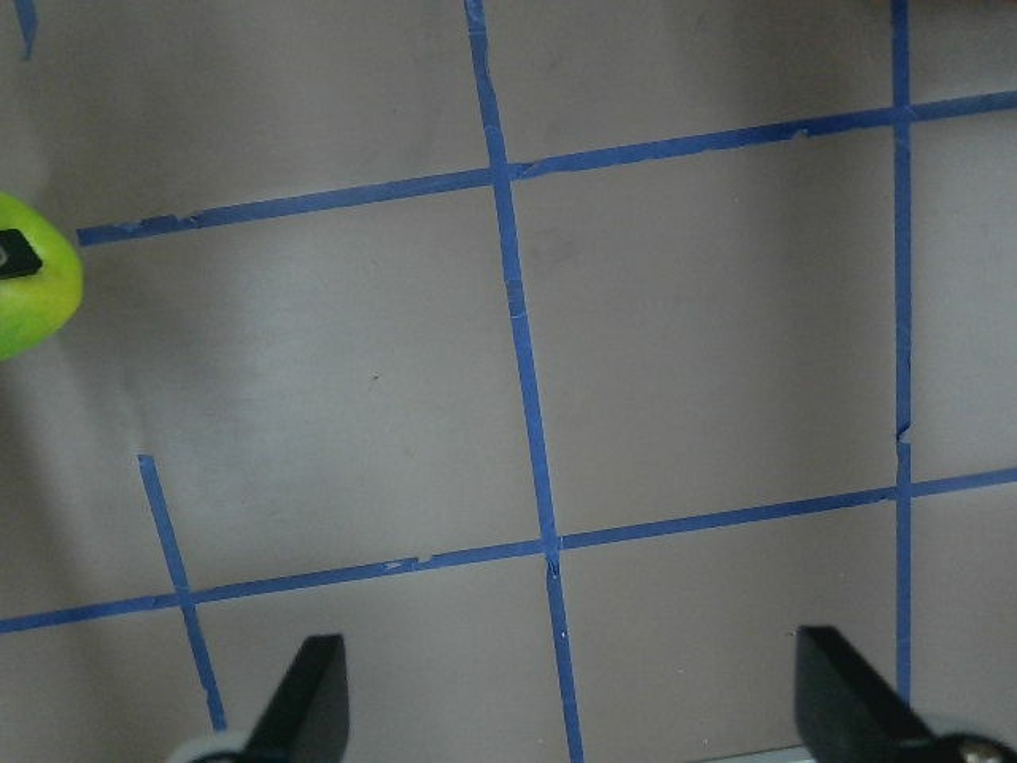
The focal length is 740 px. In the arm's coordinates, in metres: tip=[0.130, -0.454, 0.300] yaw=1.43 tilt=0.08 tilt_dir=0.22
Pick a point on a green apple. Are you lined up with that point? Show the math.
Green apple: at (40, 301)
Spot straight below the gripper: (517, 383)
Error right in the image ≈ -0.238 m
Error up in the image ≈ 0.063 m
Image right, in the arm's axes = (cos(yaw), sin(yaw)) = (cos(1.43), sin(1.43)) = (0.140, 0.990)
Image up, in the arm's axes = (-sin(yaw), cos(yaw)) = (-0.990, 0.140)
Move = error right × image right + error up × image up = -0.238 × (0.140, 0.990) + 0.063 × (-0.990, 0.140) = (-0.096, -0.227) m
New position = tip + move = (0.130, -0.454) + (-0.096, -0.227) = (0.034, -0.681) m
Length of the move = √((-0.096)² + (-0.227)²) = 0.246 m
Lined up (within 0.02 m)? 0.246 ≥ 0.02, so no
